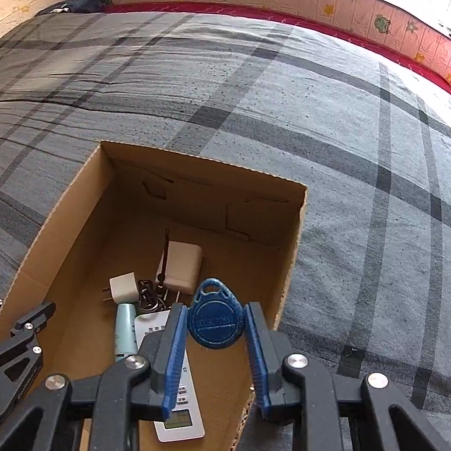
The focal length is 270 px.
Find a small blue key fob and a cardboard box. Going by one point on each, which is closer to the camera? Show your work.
Small blue key fob: pixel (215, 317), depth ≈ 11.9 cm
Cardboard box: pixel (105, 228), depth ≈ 31.4 cm
Compare the depths: 11.9 < 31.4
Closer to the camera: small blue key fob
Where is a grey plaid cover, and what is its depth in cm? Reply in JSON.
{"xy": [401, 278], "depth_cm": 29.5}
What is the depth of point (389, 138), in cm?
41.8
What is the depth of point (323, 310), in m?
0.282
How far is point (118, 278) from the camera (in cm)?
27.6
